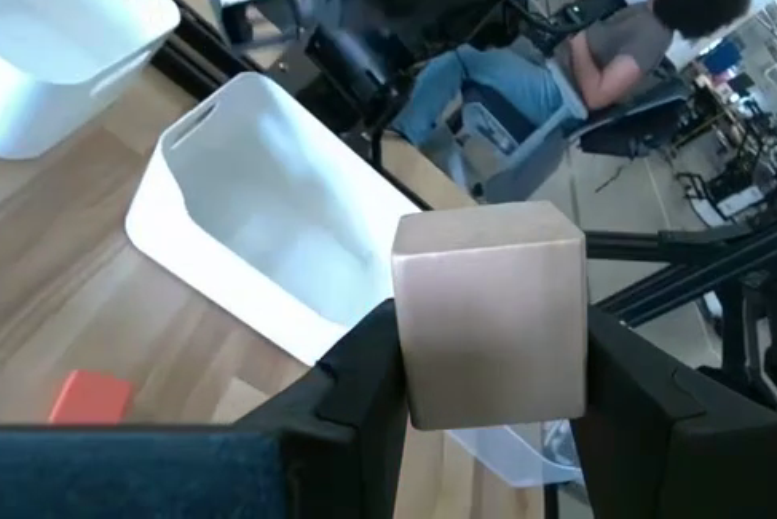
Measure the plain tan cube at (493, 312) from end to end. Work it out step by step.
Physical size ≈ 4.1 cm
Endpoints: (484, 206), (503, 423)
Size in pixels = √((503 − 484)² + (423 − 206)²) = 218 px
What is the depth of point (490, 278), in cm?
8.4
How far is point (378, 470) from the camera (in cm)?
7.5
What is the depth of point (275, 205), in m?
0.43
